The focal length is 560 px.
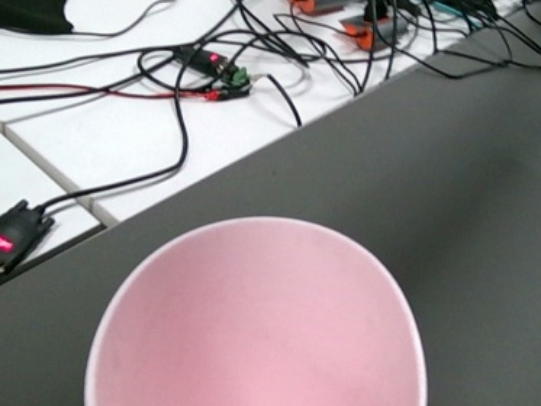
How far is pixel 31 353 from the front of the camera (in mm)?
365

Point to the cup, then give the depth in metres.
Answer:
[257, 383], 0.160 metres

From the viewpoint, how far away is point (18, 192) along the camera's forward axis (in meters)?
0.471

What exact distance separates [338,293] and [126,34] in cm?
63.2

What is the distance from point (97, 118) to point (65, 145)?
0.052 metres

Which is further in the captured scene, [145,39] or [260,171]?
[145,39]

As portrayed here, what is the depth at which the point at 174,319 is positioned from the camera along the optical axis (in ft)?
0.439

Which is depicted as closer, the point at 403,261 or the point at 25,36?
the point at 403,261

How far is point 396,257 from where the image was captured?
0.493 meters

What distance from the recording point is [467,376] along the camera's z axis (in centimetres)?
41.2

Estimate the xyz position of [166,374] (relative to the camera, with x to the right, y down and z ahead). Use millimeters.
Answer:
(-25, 42, 137)

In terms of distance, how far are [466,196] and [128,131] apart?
0.350 m

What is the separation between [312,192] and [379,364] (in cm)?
41.0

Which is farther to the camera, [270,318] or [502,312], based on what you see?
[502,312]

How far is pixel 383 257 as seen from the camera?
48.9 centimetres

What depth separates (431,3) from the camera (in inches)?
37.62

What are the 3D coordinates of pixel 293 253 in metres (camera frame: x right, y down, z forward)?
(0.006, 0.012, 0.136)

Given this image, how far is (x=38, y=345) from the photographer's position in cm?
37.0
